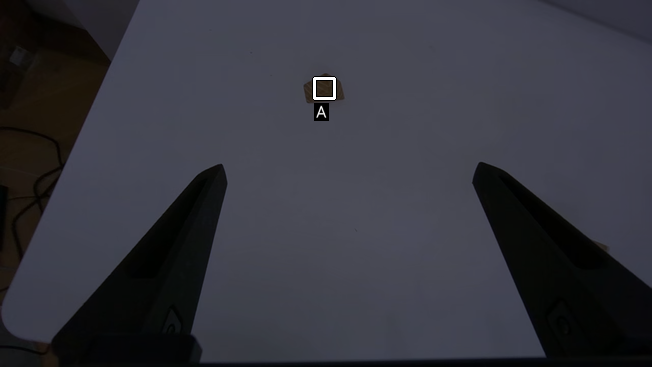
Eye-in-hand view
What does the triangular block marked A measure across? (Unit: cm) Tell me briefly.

3.2 cm wide.

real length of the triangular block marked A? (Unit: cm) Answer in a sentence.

I'd guess 4.7 cm.

